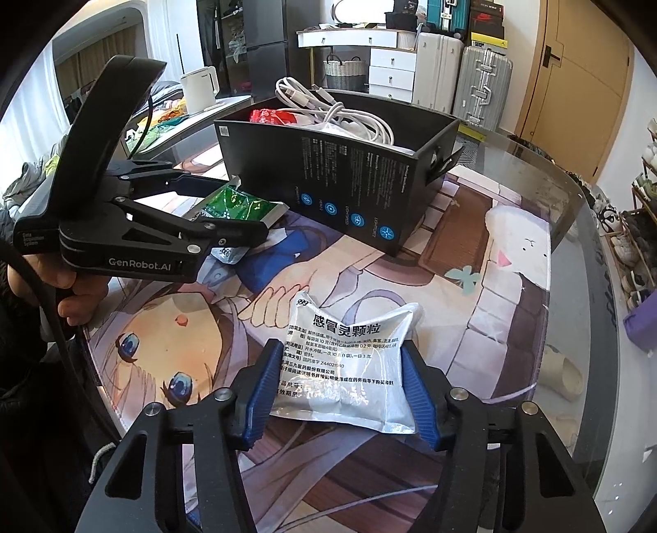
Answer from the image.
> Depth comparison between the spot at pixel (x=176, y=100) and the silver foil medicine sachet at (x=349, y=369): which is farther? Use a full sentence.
Seen from the camera, of the spot at pixel (x=176, y=100) and the silver foil medicine sachet at (x=349, y=369) the further one is the spot at pixel (x=176, y=100).
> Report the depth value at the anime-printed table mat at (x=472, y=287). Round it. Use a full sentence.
In this image, the depth of the anime-printed table mat at (x=472, y=287) is roughly 6 inches.
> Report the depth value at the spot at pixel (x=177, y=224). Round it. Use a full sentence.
Along the camera's viewing axis, the spot at pixel (x=177, y=224) is 4 inches out.
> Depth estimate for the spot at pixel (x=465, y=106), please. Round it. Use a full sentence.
From the viewpoint of this photo, the spot at pixel (x=465, y=106) is 48 inches away.
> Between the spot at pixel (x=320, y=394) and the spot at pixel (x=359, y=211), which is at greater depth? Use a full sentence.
Of the spot at pixel (x=320, y=394) and the spot at pixel (x=359, y=211), the one farther from the camera is the spot at pixel (x=359, y=211).
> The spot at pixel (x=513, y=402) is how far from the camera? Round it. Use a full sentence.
The spot at pixel (x=513, y=402) appears at a camera distance of 4 inches.
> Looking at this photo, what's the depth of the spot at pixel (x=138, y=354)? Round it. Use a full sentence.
Measured from the camera, the spot at pixel (x=138, y=354) is 5 inches away.
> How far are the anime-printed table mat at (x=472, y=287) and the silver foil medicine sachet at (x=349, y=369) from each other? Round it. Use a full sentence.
A string stretched from the anime-printed table mat at (x=472, y=287) to the silver foil medicine sachet at (x=349, y=369) would measure 4 inches.
